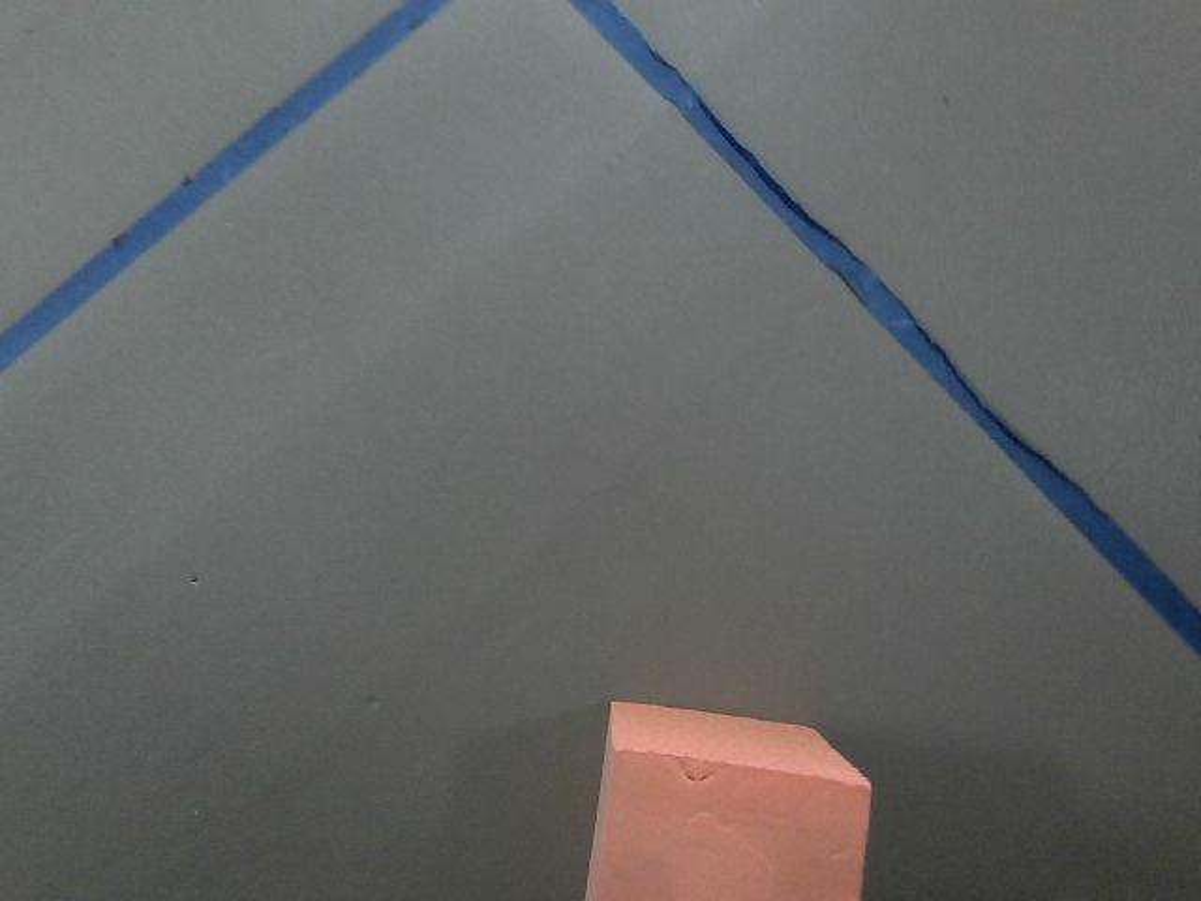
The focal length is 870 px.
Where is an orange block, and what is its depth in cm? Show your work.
Position in the image: (723, 808)
Opposite edges: (602, 800), (866, 833)
Size in the image = √((866 − 602)² + (833 − 800)²) = 266 px
Actual size ≈ 5.8 cm
Depth = focal length × actual size ÷ size in the image = 870 × 5.8 ÷ 266 = 19.0 cm
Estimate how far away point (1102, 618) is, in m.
0.25
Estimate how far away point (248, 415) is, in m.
0.27
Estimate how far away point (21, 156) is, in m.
0.28
